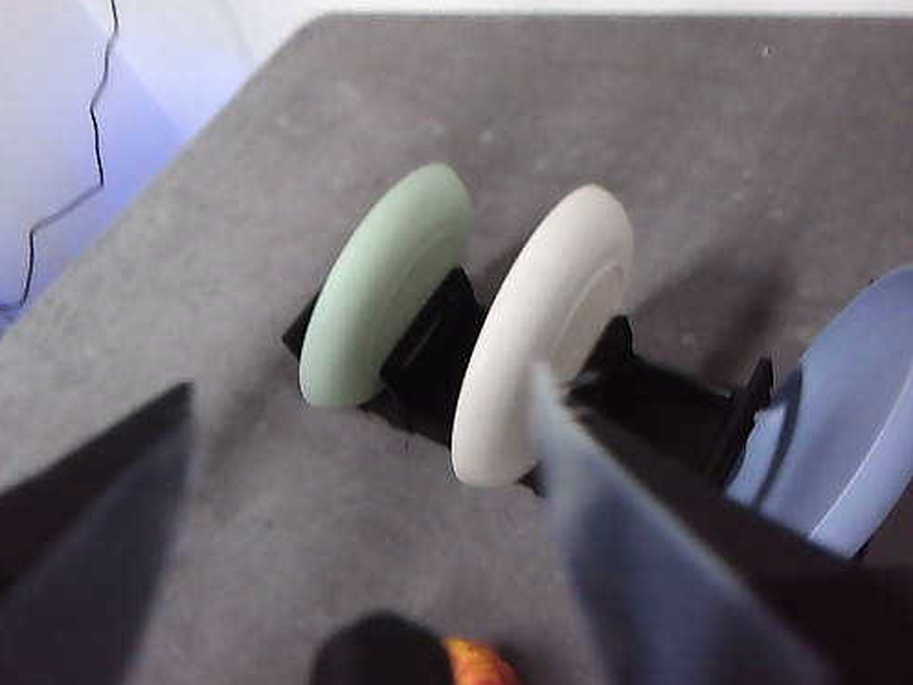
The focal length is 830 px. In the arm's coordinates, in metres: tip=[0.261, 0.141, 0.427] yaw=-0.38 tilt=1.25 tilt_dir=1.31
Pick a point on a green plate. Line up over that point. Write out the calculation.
Green plate: at (412, 239)
Going straight down, the gripper lands: below the picture
Offset right in the picture: about -0.057 m
Offset up in the picture: about 0.327 m
Picture right, in the arm's axes = (cos(yaw), sin(yaw)) = (cos(-0.38), sin(-0.38)) = (0.929, -0.371)
Picture up, in the arm's axes = (-sin(yaw), cos(yaw)) = (0.371, 0.929)
Move = offset right * picture right + offset up * picture up = -0.057 * (0.929, -0.371) + 0.327 * (0.371, 0.929) = (0.068, 0.325) m
Goal = tip + move = (0.261, 0.141) + (0.068, 0.325) = (0.329, 0.466) m
Distance to move = sqrt(0.068^2 + 0.325^2) = 0.332 m
Already lined up (within 0.02 m)? 0.332 >= 0.02, so no
